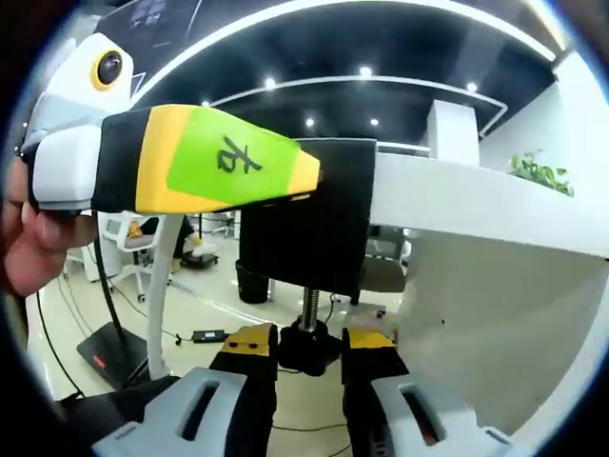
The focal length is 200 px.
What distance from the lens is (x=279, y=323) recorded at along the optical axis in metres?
1.149

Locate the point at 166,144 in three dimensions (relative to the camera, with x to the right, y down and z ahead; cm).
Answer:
(-4.0, -2.3, 4.0)

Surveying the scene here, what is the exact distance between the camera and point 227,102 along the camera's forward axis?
3.322m

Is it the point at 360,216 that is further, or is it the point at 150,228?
the point at 150,228

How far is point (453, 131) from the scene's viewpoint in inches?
89.12

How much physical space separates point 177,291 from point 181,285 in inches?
5.50

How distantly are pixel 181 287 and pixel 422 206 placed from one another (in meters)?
1.798

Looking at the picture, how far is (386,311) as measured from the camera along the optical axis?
1.310m

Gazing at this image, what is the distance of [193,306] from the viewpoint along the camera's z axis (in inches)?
44.92

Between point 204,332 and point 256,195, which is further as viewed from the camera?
point 204,332

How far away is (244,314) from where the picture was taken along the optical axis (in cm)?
118.6

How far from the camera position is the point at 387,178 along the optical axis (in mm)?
60

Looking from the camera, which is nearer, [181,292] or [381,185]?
[381,185]

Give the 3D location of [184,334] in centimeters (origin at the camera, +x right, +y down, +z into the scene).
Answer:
(-71.5, 58.1, 82.8)

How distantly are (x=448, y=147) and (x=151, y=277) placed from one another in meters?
3.436

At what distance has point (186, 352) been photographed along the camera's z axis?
0.697 metres

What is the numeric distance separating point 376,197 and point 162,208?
63 millimetres
